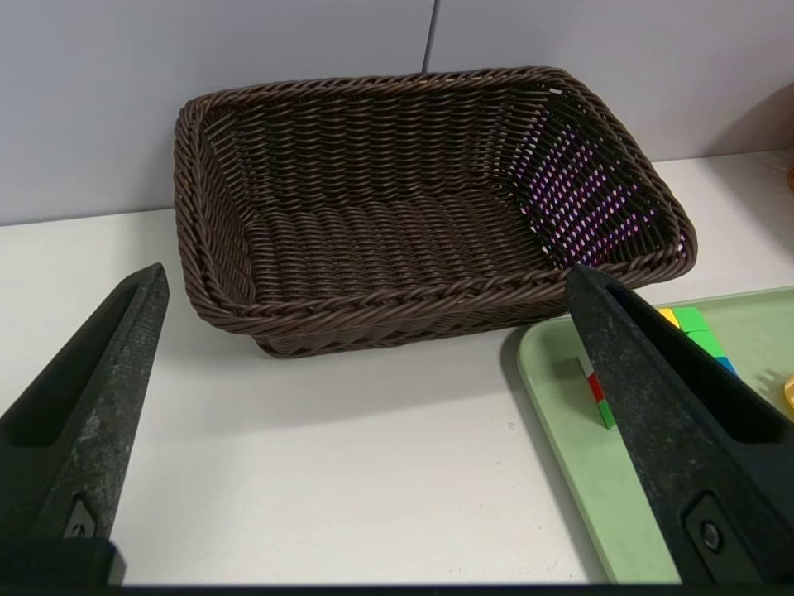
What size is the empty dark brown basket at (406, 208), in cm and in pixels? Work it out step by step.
Physical size ≈ 30.0 cm
Edges: (177, 233), (659, 176)
Apparent size = sqrt((659 - 177)^2 + (233 - 176)^2) = 485 px
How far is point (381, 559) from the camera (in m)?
0.295
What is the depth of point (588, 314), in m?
0.112
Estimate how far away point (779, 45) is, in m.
0.423
